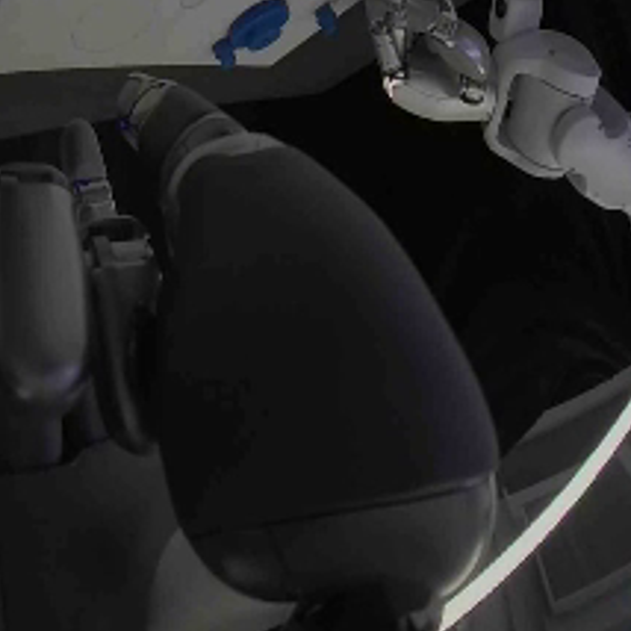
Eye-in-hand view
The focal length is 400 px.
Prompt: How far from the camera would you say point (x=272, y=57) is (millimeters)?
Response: Its depth is about 460 millimeters.

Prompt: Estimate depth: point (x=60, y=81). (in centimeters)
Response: Point (x=60, y=81) sits about 23.7 centimeters away.

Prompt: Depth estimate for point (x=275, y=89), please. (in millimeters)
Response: 631 millimeters or so.

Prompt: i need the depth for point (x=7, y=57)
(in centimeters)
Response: Close to 16.3 centimeters.

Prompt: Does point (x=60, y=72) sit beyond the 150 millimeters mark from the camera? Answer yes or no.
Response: yes

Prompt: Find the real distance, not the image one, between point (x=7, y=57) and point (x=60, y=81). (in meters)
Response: It comes to 0.078 meters.

